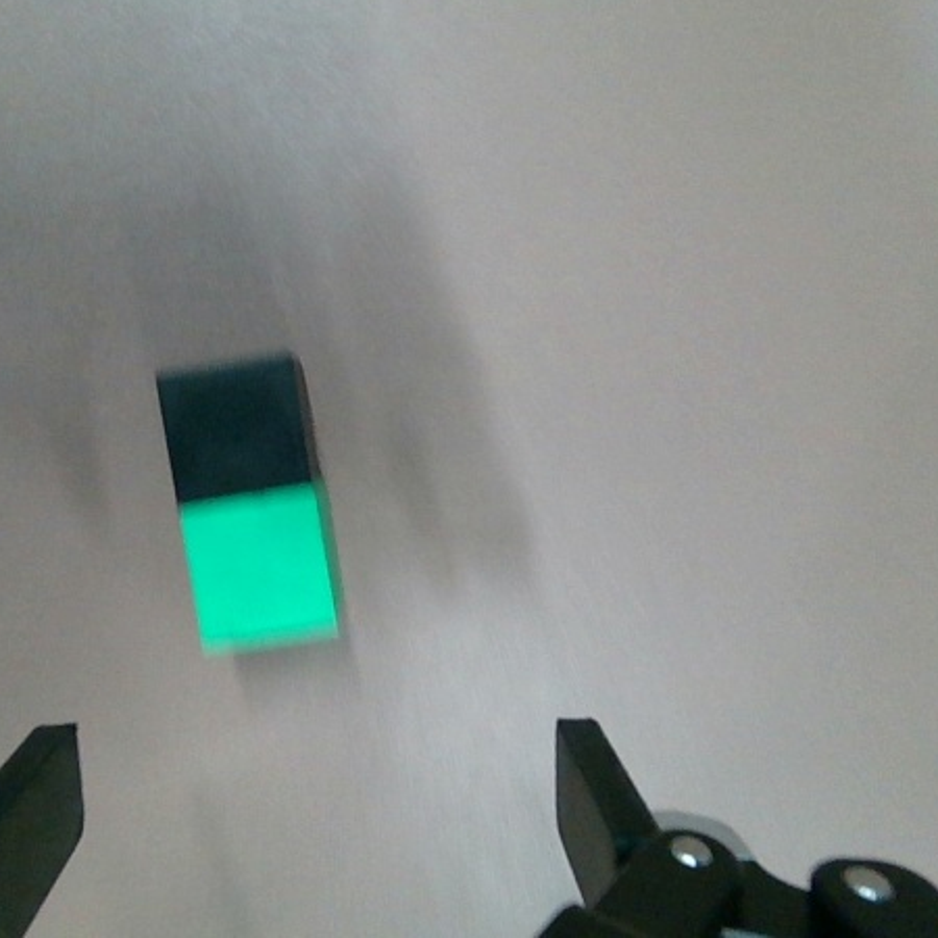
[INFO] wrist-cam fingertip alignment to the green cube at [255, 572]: 1.7 centimeters to the left; 2.5 centimeters up
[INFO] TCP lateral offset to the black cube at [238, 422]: 2.1 centimeters to the left
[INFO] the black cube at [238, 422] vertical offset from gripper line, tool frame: 6.0 centimeters up
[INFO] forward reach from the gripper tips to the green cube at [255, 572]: 3.2 centimeters
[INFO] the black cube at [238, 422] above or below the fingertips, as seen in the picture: above
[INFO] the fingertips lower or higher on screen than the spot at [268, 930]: higher
